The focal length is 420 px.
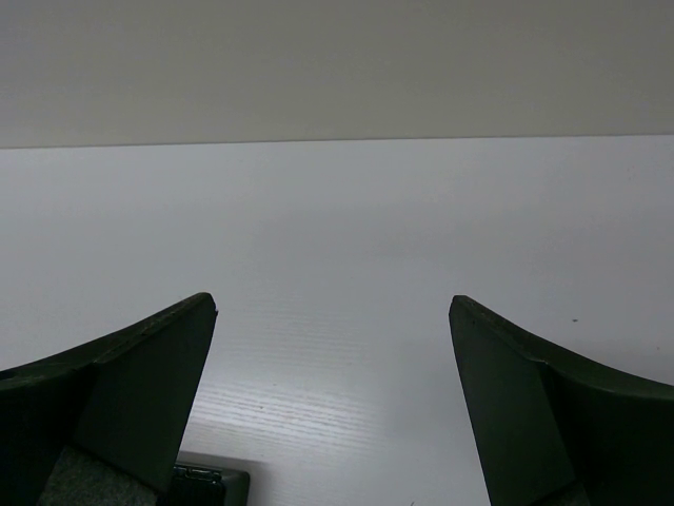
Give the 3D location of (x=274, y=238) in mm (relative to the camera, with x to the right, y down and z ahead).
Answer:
(-76, -12, 437)

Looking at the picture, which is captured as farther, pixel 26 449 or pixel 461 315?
pixel 461 315

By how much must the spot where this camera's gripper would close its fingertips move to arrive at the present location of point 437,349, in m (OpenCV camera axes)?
(0.088, 0.070, 0.222)

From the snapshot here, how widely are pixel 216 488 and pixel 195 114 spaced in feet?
1.17

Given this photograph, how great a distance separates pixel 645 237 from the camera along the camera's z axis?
0.37m

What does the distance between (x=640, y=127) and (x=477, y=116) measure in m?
0.15

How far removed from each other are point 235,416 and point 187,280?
5.92 inches

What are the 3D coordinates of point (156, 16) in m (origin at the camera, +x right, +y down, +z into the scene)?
(-0.149, -0.183, 0.320)

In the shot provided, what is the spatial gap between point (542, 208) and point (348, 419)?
0.27 meters

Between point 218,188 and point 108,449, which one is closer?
point 108,449

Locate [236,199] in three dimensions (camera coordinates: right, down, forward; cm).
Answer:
(-12.3, -5.6, 46.2)

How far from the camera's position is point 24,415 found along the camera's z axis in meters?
0.06

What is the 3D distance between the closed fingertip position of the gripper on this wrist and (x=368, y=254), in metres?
0.27

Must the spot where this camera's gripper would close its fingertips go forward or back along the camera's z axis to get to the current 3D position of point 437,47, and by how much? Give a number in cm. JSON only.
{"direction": "forward", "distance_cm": 17.3}

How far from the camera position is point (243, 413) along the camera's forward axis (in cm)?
38.4

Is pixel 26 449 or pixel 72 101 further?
pixel 72 101

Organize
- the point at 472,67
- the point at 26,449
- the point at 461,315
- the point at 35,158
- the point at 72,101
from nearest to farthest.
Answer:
the point at 26,449, the point at 461,315, the point at 472,67, the point at 72,101, the point at 35,158

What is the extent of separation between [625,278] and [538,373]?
1.141ft

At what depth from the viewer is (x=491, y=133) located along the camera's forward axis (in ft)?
1.38

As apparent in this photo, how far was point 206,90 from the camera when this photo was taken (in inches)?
15.69

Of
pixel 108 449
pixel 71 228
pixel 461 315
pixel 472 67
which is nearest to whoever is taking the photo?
pixel 108 449

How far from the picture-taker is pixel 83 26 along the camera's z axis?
33.7cm

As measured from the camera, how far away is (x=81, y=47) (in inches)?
14.19

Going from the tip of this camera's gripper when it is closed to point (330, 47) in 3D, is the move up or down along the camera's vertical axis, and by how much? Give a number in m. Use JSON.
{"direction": "up", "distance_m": 0.183}

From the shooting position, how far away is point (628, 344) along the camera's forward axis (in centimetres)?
34.2

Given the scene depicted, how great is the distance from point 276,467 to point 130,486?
0.30m

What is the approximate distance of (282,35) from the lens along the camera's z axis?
326mm
